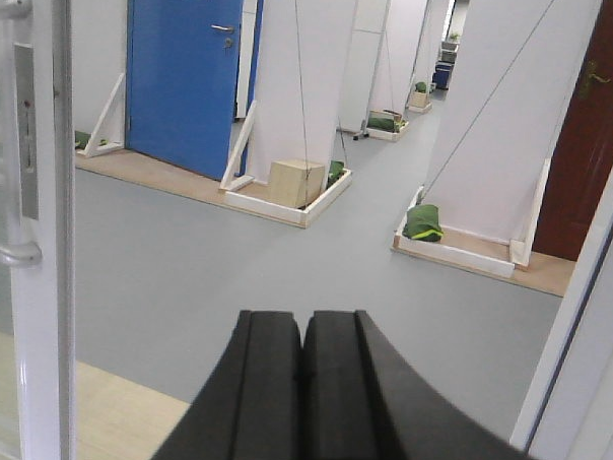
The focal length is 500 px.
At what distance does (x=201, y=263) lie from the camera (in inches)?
89.94

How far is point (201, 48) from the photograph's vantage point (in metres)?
3.161

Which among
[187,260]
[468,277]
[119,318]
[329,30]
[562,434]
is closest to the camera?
[562,434]

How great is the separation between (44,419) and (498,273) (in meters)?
2.389

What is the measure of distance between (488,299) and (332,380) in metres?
2.484

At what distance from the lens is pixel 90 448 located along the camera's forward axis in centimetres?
125.7

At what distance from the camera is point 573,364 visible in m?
0.441

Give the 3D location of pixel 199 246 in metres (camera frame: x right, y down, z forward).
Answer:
(-0.520, 0.079, 2.445)

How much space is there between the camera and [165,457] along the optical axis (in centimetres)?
7.0

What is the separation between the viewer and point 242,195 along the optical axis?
299.7cm

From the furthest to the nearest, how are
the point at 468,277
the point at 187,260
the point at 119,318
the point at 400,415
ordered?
1. the point at 468,277
2. the point at 187,260
3. the point at 119,318
4. the point at 400,415

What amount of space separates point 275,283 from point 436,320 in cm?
70.4

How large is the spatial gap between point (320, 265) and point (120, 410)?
1.238 meters

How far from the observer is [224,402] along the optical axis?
3.19 inches

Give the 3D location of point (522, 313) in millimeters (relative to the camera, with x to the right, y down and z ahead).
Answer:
(980, 378, 2327)

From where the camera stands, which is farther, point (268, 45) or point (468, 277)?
point (268, 45)

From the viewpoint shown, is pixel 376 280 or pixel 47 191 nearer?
pixel 47 191

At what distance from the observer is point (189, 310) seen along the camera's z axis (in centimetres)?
191.9

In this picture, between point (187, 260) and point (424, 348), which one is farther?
point (187, 260)

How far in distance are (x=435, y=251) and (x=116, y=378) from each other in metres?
1.773

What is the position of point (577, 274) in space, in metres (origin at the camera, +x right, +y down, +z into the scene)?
(0.254, 0.042, 0.480)

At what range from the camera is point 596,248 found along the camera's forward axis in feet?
1.458

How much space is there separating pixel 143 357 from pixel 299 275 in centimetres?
86.2
